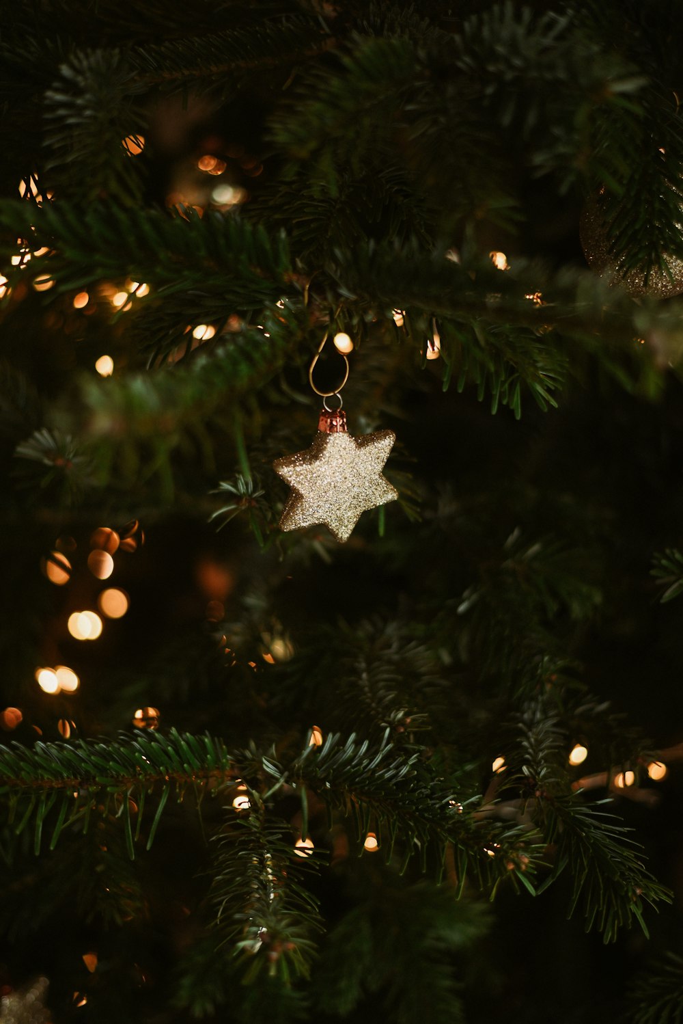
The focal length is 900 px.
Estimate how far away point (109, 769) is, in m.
0.328
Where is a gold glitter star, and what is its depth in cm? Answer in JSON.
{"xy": [337, 480], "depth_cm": 37.6}
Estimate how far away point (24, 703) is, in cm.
51.7
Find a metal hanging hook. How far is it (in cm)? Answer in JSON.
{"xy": [313, 368], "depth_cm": 42.0}
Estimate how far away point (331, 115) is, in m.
0.289
